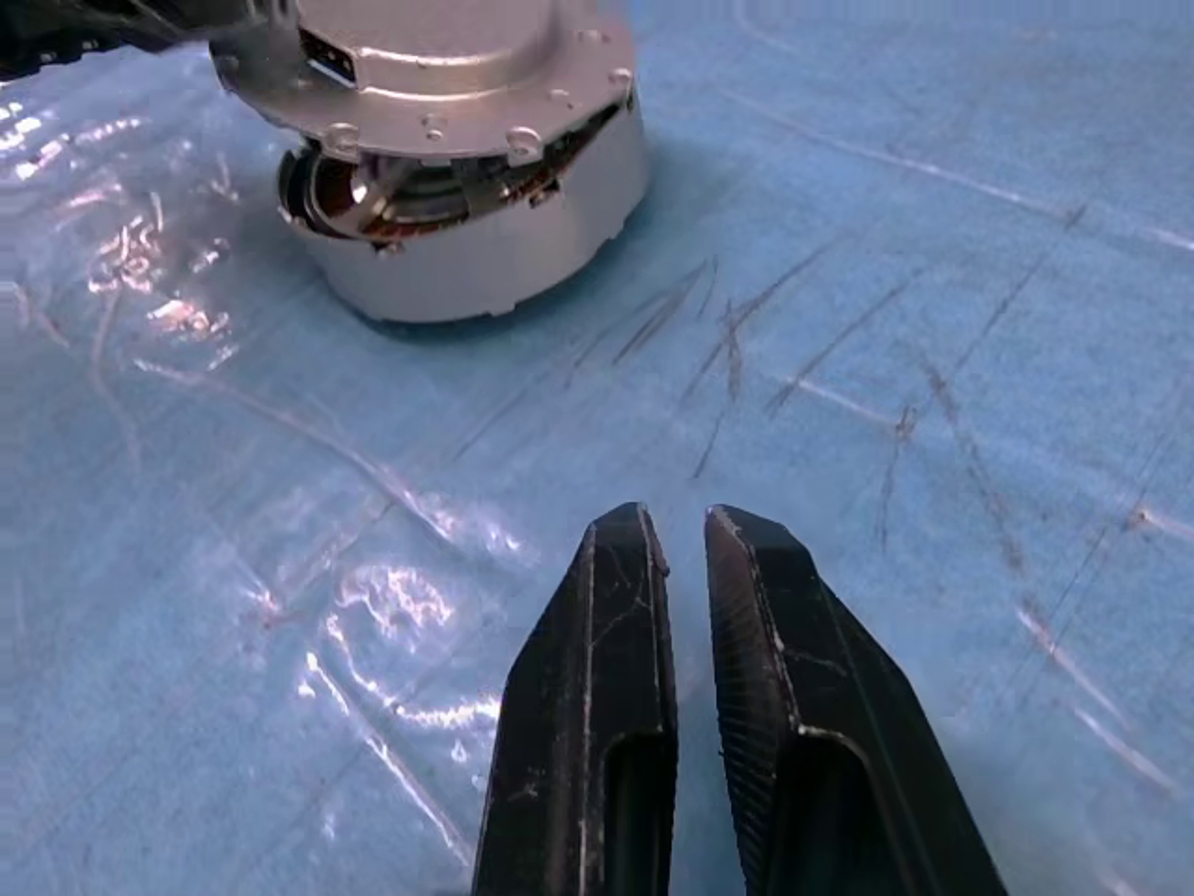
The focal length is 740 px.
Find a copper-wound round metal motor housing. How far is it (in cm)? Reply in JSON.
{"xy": [471, 167], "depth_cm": 16.4}
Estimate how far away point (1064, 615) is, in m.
0.113
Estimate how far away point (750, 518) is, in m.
0.093
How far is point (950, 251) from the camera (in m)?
0.163
